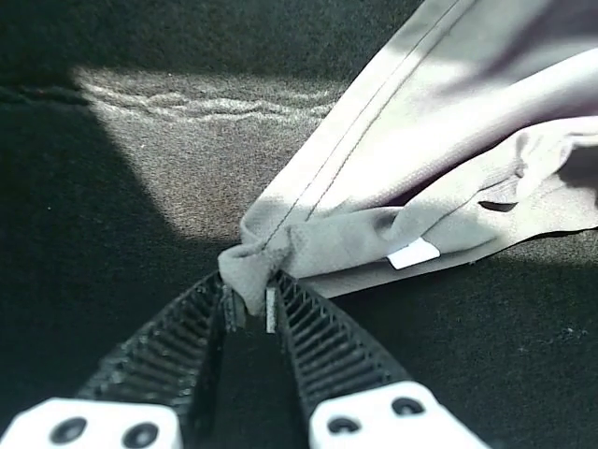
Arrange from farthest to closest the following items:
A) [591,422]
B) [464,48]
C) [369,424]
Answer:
[591,422] > [464,48] > [369,424]

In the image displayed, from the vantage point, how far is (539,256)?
0.22 meters

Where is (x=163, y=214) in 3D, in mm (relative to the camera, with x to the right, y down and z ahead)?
(-66, -2, 223)

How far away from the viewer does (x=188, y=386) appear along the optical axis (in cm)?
8.5

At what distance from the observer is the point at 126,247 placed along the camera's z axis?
0.752 feet

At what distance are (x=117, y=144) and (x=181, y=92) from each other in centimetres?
4.2

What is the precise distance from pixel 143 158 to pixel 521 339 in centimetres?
22.5

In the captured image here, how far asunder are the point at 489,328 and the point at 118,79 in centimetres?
23.2

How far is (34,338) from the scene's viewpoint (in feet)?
0.81

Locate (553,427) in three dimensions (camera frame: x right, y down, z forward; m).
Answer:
(0.160, 0.126, 0.255)

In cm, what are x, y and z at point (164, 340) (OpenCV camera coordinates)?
(-2.8, 2.8, 9.7)

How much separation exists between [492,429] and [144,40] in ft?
0.94

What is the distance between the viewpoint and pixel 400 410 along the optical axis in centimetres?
7.9

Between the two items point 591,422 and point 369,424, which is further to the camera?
point 591,422

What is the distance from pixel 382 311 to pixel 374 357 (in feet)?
0.44

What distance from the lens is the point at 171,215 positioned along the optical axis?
22.3 cm

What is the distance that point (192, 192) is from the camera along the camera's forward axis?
219 millimetres

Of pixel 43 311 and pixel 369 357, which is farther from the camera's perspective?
pixel 43 311

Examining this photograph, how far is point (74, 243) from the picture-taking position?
9.02 inches

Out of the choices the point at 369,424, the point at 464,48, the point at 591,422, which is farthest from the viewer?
the point at 591,422

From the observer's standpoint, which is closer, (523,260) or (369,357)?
(369,357)

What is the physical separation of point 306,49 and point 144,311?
164mm

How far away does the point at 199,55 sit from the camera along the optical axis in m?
0.20
